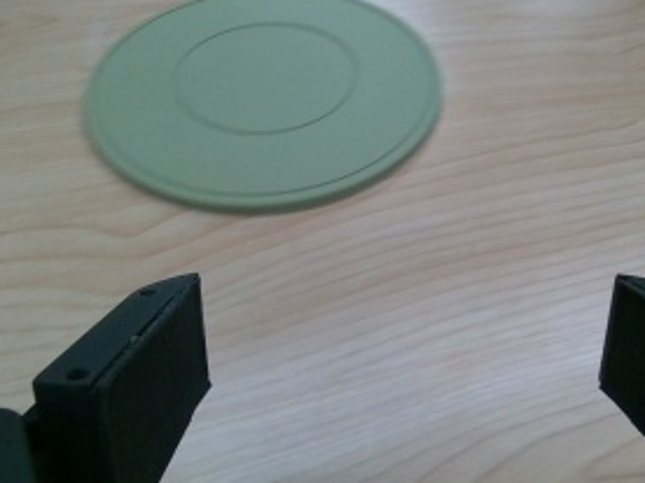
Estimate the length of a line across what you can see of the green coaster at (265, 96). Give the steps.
Real size ≈ 15.4 cm
Opposite edges: (87, 102), (440, 102)
Size in pixels = 440 - 87 = 353 px
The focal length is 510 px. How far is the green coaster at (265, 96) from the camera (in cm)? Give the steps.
Distance = focal length · real size / size in pixels = 510 · 15.4 / 353 = 22.2 cm
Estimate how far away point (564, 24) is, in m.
0.27
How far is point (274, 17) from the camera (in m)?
0.26
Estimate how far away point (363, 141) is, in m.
0.21
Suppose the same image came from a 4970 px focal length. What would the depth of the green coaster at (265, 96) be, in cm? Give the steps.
Distance = focal length · real size / size in pixels = 4970 · 15.4 / 353 = 216.8 cm
